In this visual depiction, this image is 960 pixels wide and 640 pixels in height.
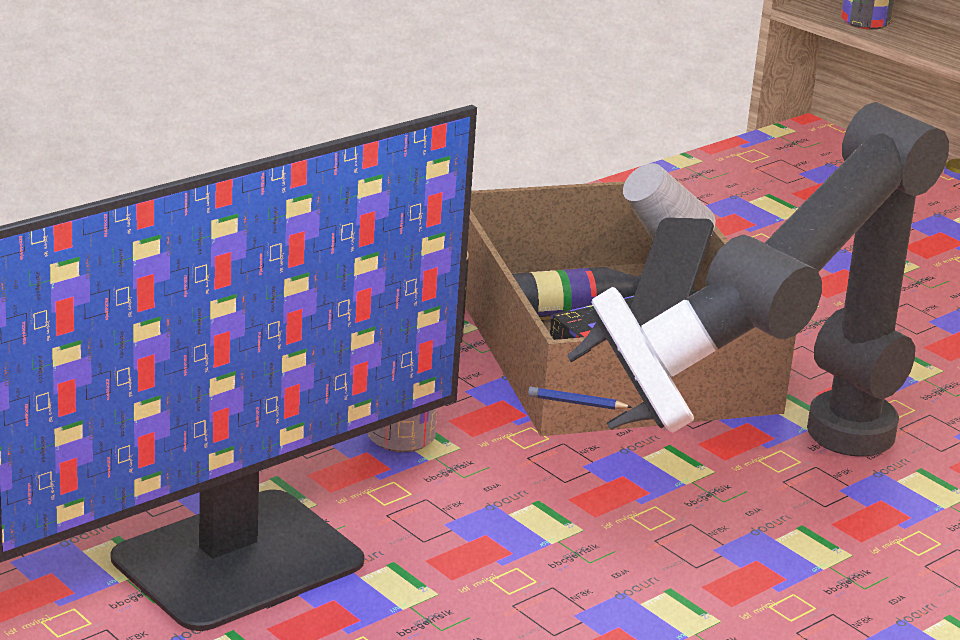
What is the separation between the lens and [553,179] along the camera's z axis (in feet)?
17.234

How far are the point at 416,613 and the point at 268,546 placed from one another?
179mm

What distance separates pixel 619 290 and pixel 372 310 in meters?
0.591

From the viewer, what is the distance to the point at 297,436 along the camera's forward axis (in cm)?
229.1

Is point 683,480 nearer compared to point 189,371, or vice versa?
point 189,371

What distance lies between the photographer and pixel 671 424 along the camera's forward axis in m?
2.212

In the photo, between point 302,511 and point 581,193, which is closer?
point 302,511

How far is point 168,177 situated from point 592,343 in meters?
2.999

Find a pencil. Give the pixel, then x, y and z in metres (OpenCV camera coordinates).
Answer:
(576,398), at (0.096, 0.078, 2.254)

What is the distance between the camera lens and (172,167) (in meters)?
5.174

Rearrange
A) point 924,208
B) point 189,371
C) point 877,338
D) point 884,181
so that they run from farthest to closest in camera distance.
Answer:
point 924,208 > point 877,338 > point 884,181 > point 189,371

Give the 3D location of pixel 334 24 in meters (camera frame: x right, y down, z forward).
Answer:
(-0.387, -0.787, 6.037)

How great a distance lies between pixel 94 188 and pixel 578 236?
2349 mm

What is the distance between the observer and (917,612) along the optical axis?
2314mm

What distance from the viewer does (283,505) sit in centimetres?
239.4

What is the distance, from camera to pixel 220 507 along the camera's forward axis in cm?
227.6

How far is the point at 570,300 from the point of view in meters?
2.787

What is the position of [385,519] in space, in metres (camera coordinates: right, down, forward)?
(-0.100, 0.211, 2.402)

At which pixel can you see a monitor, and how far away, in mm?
(229, 354), 2185 mm
